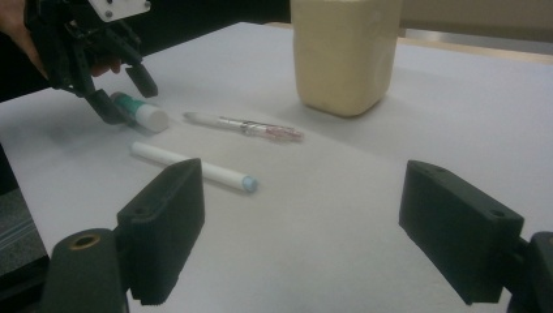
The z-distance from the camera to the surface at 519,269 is 2.5 inches.
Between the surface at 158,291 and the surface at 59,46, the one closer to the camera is the surface at 158,291.
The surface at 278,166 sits 9.7 inches from the camera.
